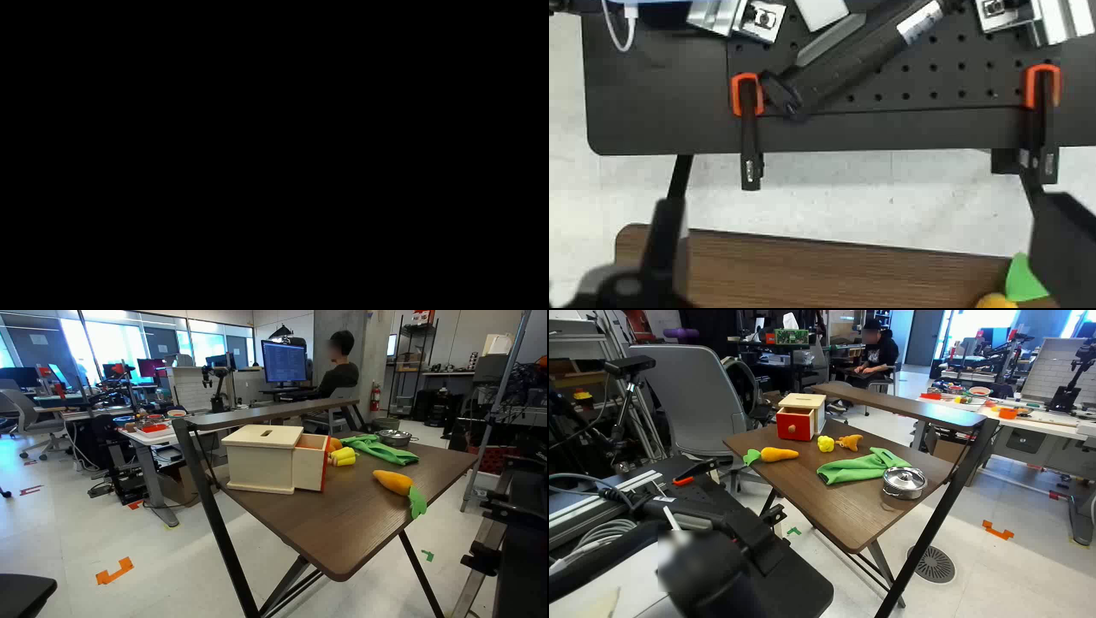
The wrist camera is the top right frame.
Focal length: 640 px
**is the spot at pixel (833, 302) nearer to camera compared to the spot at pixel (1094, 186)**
yes

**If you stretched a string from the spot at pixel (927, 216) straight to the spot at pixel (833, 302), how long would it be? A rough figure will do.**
849 millimeters

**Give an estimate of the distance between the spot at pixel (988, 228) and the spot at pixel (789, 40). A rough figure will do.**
985 millimeters

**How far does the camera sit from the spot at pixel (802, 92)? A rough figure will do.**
567 millimeters

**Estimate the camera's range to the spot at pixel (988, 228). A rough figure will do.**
1466 millimeters

